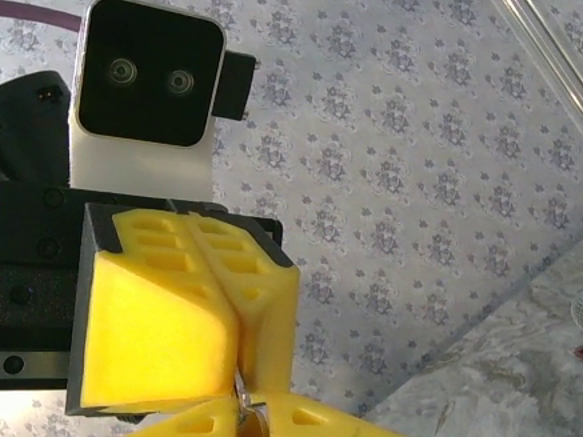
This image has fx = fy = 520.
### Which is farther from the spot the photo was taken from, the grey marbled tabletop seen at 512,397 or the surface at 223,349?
grey marbled tabletop seen at 512,397

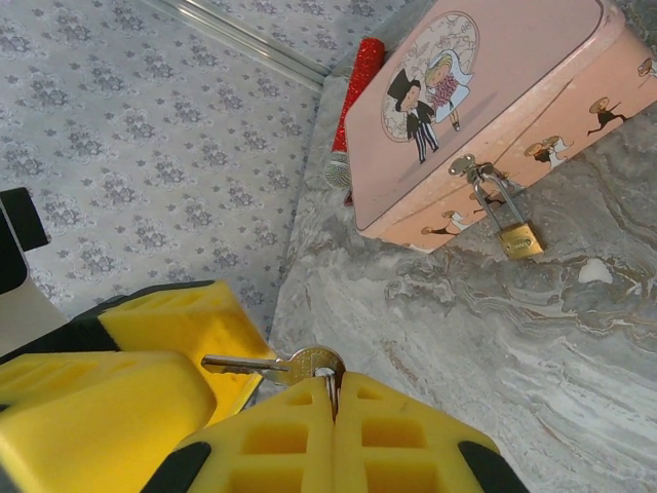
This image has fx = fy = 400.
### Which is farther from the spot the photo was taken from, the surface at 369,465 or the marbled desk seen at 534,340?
marbled desk seen at 534,340

